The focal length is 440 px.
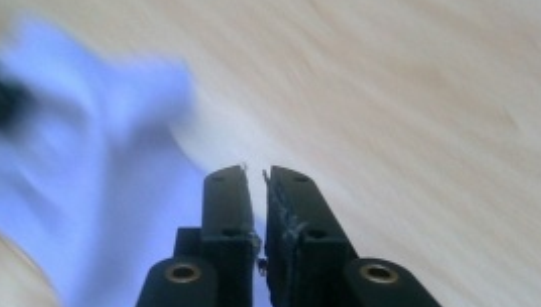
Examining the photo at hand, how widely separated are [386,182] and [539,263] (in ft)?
0.23

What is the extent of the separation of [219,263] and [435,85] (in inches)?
7.93

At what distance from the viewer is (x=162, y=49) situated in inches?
9.24

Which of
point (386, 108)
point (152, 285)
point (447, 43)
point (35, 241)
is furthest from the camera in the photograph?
point (447, 43)

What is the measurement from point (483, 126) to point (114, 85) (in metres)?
0.18

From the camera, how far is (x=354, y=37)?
0.845ft

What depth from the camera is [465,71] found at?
254 millimetres

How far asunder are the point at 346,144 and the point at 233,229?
5.72 inches

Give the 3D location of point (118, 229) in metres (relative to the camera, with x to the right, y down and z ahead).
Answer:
(-0.063, 0.031, 0.174)

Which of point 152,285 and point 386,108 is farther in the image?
point 386,108

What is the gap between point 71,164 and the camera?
0.18 m

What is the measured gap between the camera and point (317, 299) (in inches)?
3.02

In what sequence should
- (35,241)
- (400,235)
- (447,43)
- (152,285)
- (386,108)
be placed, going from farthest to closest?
(447,43) → (386,108) → (400,235) → (35,241) → (152,285)

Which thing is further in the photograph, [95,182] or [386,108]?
[386,108]

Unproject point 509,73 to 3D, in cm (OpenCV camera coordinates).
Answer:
(12.7, -4.2, 25.7)

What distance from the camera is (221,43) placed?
24.3 centimetres

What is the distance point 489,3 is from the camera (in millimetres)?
288

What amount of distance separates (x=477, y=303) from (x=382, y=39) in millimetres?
147

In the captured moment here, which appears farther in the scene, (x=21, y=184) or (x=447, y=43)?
(x=447, y=43)

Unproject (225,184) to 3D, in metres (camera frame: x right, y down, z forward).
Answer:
(-0.010, 0.007, 0.096)

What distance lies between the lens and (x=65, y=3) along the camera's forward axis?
9.65 inches

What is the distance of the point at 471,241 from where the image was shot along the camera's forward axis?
0.20 meters

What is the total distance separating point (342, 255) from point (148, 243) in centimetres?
11.6
